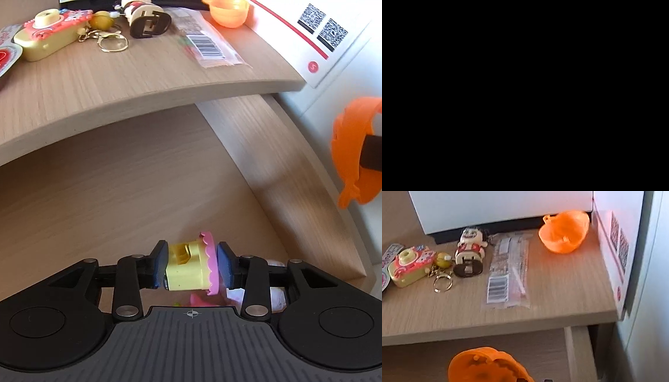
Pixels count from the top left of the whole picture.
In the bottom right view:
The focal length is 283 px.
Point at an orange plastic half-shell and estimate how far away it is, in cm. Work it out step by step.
Position in the image: (565, 230)
Edges: (539, 238), (590, 227)
Span in the image = √((590 − 539)² + (238 − 227)²) = 52 px
Physical span ≈ 5.9 cm
Depth = focal length × physical span ÷ span in the image = 283 × 5.9 ÷ 52 = 32.1 cm
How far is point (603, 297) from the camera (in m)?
0.26
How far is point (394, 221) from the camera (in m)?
0.41
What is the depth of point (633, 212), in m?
0.18
